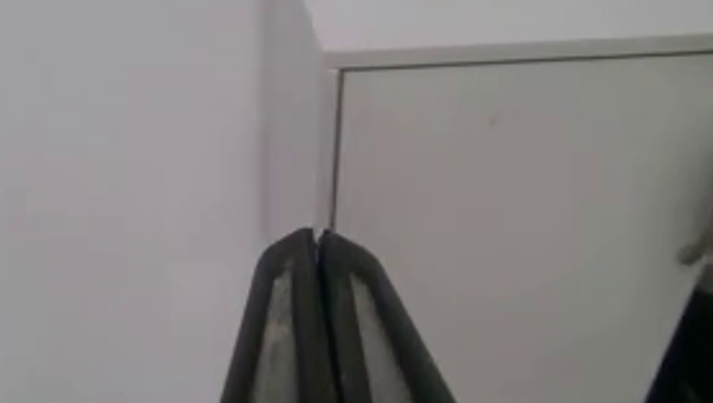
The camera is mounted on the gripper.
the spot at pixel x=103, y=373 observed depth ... 81.9 cm
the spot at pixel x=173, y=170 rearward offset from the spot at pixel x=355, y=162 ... 29.6 cm
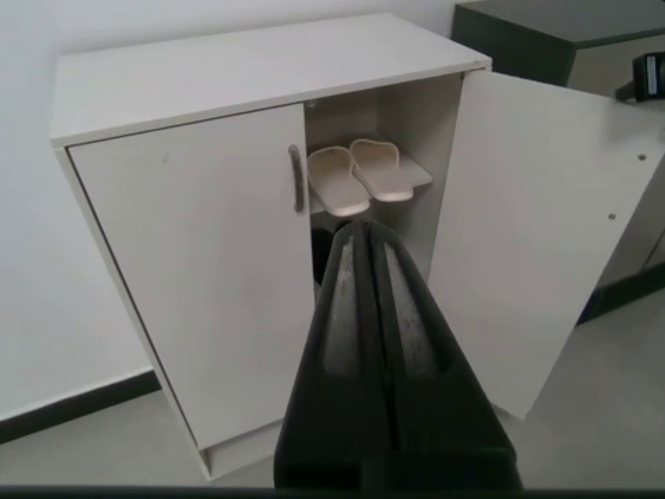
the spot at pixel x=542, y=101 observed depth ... 50.1 cm
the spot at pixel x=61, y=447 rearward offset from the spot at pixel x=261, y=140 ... 43.5 cm
